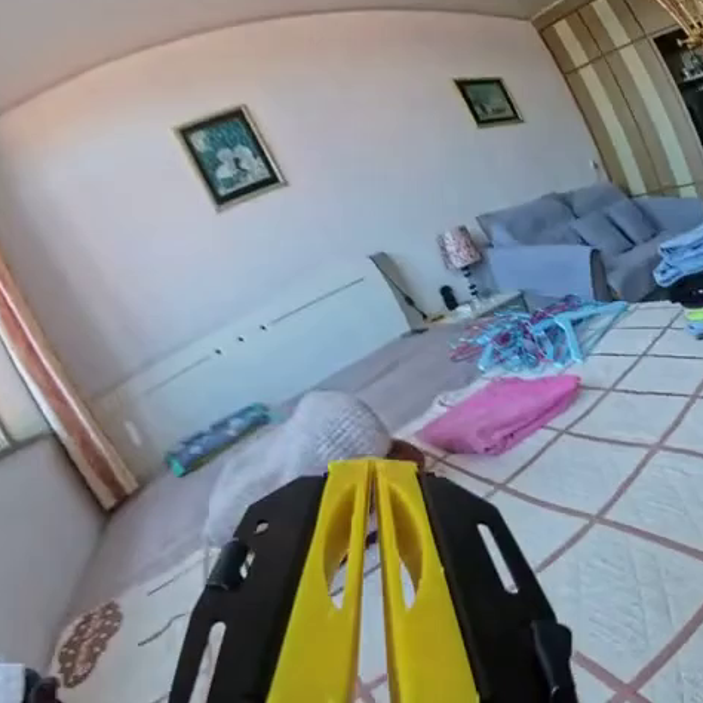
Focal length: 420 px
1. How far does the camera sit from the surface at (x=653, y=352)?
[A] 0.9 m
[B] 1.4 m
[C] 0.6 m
[A] 0.9 m
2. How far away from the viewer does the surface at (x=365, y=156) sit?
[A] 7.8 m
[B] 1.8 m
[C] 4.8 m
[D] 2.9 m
[D] 2.9 m
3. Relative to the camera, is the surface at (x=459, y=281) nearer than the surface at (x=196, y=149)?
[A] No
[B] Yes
[A] No
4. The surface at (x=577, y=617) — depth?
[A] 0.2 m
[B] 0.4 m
[B] 0.4 m
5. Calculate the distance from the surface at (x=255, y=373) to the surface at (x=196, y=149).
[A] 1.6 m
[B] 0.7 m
[A] 1.6 m
